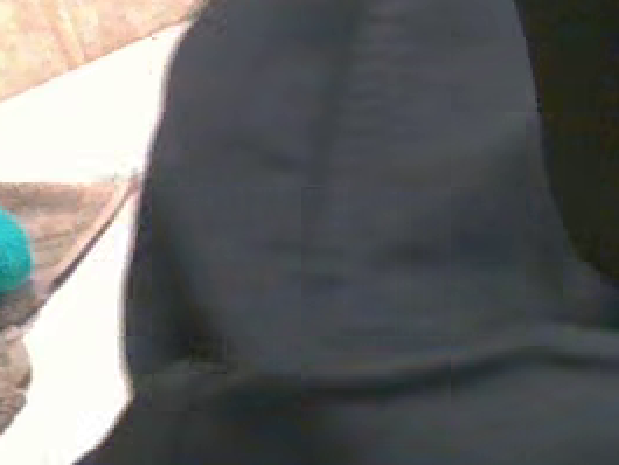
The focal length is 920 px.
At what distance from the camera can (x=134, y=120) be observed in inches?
21.88

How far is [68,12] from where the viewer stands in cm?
70.5

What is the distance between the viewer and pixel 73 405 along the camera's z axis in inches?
12.36

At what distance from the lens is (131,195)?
44.3 centimetres

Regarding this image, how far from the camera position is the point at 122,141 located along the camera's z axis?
52.5cm

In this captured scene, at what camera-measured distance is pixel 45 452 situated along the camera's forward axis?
0.29 metres
